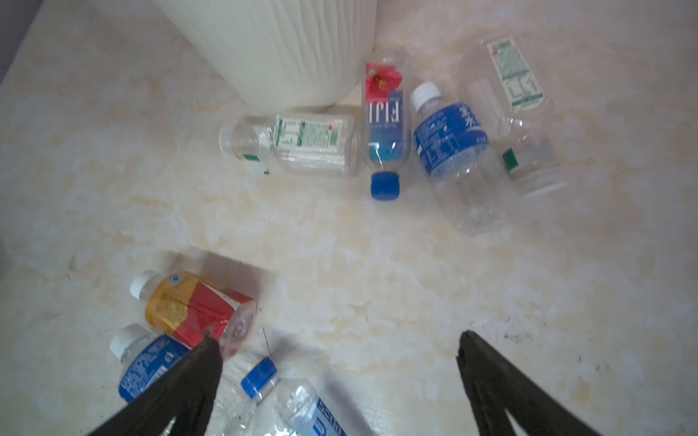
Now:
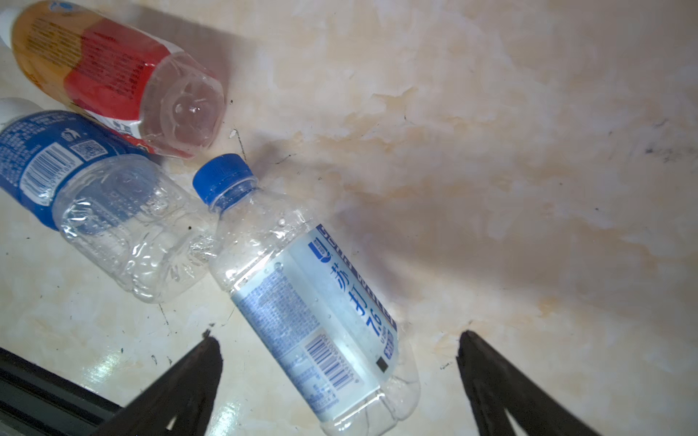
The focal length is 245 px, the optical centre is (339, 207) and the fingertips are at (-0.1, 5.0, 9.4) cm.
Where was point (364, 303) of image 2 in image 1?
out of view
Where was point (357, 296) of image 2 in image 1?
out of view
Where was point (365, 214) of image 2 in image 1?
[348, 384]
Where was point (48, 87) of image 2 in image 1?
[158, 326]
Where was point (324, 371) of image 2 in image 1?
out of view
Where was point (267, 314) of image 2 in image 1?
out of view
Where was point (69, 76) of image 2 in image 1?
[178, 327]
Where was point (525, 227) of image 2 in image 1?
[448, 390]
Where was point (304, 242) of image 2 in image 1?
[310, 424]
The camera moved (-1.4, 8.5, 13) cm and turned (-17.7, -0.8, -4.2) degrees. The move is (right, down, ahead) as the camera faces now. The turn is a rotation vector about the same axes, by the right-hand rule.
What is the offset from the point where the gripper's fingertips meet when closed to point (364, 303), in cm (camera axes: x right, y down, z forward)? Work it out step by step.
Same point in image 1: out of view, so can't triangulate
Depth ≈ 13.2 cm
Right of the camera ≈ 1.4 cm
Down from the camera ≈ 4.9 cm
From the fingertips = (right, down, depth) - fingertips = (1.4, 4.9, 13.2) - (-0.1, 5.0, 9.4) = (1.5, -0.1, 3.8) cm
Is that point where the fingertips would close? no
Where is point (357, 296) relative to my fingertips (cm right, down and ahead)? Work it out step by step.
Same point in image 1: out of view, so can't triangulate
Depth ≈ 13.1 cm
Right of the camera ≈ 1.0 cm
Down from the camera ≈ 4.5 cm
From the fingertips = (right, down, depth) - fingertips = (1.0, 4.5, 13.1) - (-0.1, 5.0, 9.4) = (1.1, -0.5, 3.7) cm
Is that point where the fingertips would close? no
